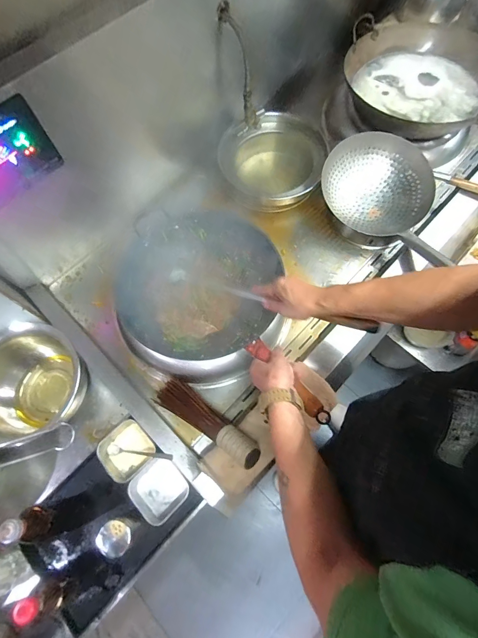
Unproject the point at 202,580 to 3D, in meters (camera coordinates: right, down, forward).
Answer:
(-0.153, 1.085, 1.411)

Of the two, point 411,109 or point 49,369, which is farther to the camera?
point 411,109

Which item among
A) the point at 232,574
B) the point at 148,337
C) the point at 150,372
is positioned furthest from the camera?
the point at 232,574

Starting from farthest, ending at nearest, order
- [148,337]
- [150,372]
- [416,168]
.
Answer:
[416,168] → [150,372] → [148,337]

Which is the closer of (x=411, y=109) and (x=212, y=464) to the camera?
(x=212, y=464)

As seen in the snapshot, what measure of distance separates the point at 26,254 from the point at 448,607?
1029 millimetres

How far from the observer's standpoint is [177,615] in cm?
134.5

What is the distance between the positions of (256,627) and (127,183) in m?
1.617

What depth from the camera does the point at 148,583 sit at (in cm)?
138.3

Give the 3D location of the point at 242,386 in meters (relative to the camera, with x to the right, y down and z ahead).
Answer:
(0.007, 0.164, 0.823)

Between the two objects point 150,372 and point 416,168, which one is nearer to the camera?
point 150,372

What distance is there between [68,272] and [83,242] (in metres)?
0.091

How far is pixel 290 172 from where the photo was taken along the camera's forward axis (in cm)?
103.6

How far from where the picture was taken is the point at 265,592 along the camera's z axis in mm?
1327

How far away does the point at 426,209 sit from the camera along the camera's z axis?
926 mm

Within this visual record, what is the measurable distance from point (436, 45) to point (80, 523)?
158.1 cm

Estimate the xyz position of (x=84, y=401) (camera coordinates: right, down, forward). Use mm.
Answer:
(-380, 204, 840)

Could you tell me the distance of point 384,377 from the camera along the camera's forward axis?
5.169 feet

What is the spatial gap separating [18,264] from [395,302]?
900 millimetres

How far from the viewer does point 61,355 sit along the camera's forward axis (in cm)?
84.9

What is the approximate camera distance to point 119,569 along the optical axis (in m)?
0.714

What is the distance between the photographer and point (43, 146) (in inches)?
26.11

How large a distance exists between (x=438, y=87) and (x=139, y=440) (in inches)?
50.81
